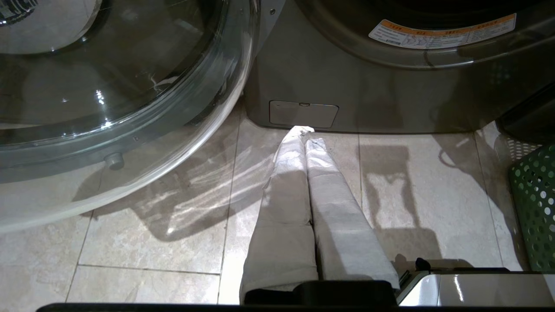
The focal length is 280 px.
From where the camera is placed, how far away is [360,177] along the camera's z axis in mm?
759

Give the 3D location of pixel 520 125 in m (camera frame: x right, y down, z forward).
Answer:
(0.656, -0.086, 0.759)

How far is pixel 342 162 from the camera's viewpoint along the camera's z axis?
0.772 m

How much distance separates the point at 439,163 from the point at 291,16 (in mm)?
590

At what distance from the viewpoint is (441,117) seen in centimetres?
71.2

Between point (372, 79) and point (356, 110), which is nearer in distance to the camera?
point (372, 79)

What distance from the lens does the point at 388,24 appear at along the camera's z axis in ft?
1.622

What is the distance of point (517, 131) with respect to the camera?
30.64 inches

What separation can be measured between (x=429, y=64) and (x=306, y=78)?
232 mm

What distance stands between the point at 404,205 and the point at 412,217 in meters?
0.034

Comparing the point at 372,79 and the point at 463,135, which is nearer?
the point at 372,79

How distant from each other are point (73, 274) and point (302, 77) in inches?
27.05

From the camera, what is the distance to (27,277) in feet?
2.147

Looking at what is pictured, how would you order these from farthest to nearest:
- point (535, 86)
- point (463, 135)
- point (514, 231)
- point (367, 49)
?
point (463, 135) → point (514, 231) → point (535, 86) → point (367, 49)

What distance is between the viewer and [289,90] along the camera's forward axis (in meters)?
0.626

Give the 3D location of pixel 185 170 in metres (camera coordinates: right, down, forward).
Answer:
(-0.244, 0.032, 0.759)

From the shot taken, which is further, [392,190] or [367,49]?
[392,190]

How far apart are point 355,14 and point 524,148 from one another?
688 millimetres

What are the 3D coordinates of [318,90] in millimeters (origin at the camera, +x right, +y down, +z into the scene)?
(90, -146, 618)

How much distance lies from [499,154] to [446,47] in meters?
0.453

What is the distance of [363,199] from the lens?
0.733 metres

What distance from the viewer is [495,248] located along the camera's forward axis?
27.25 inches

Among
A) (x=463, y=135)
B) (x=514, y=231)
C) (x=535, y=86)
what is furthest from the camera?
(x=463, y=135)
